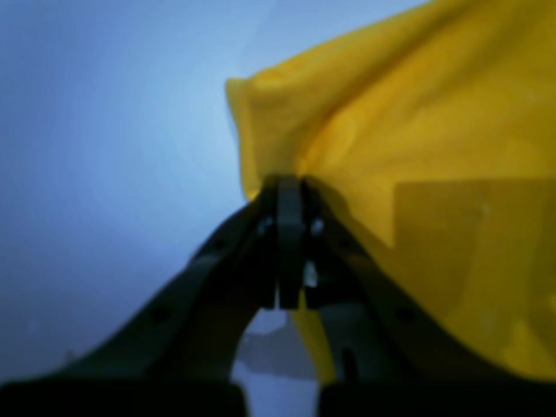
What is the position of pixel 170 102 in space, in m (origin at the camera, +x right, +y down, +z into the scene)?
(-0.043, -0.043, 0.129)

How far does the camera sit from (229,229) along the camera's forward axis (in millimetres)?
93

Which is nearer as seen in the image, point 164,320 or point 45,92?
point 164,320

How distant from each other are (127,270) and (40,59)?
0.098 metres

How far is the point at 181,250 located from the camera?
0.458ft

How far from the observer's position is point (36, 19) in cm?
13.6

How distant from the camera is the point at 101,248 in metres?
0.148

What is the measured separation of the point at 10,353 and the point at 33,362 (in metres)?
0.015

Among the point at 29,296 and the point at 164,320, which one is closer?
the point at 164,320

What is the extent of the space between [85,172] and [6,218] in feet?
0.175

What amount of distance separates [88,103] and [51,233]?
0.065 metres

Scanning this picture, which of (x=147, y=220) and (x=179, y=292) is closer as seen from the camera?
(x=179, y=292)

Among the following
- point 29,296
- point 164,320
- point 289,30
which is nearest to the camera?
point 164,320

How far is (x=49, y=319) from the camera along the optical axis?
0.536 feet

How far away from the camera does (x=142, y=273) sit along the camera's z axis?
0.145m

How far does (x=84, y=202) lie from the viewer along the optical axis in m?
0.146

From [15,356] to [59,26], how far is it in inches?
6.74

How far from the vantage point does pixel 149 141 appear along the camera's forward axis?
13.4 cm

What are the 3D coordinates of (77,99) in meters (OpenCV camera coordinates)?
(-0.086, -0.047, 0.137)

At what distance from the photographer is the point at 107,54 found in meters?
0.131

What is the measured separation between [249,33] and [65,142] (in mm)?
94

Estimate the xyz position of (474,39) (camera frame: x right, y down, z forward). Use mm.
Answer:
(75, -65, 118)

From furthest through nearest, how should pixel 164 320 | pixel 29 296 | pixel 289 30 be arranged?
pixel 29 296 > pixel 289 30 > pixel 164 320
